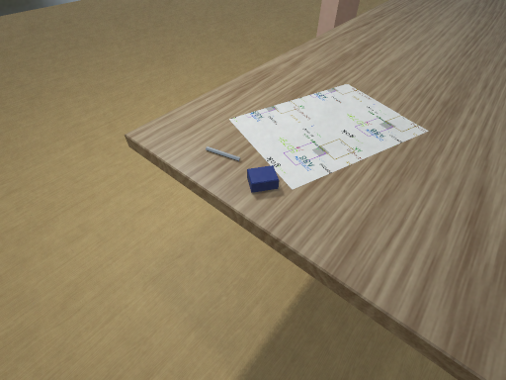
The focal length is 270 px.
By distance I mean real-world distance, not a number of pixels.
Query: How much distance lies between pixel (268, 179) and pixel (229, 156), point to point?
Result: 9.0 cm
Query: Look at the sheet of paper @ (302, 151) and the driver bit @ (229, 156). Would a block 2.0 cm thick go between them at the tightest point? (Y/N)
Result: Y
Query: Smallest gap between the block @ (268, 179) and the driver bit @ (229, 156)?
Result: 3.8 cm
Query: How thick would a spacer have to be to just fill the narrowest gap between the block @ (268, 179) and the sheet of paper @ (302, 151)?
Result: 0.8 cm
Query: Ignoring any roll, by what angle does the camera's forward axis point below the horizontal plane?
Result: 47°
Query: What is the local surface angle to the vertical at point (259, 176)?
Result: 89°
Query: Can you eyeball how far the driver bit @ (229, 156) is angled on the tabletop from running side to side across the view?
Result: 27°
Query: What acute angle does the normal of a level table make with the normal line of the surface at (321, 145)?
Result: 0°
